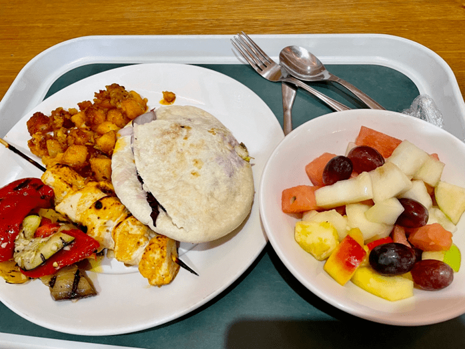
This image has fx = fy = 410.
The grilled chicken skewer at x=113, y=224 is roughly 0.036 meters across.
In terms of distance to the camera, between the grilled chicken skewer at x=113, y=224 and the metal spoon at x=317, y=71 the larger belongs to the metal spoon.
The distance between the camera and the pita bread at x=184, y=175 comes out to 0.340 meters.
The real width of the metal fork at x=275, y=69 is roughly 0.020 meters.
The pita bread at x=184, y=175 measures 0.126 meters across.
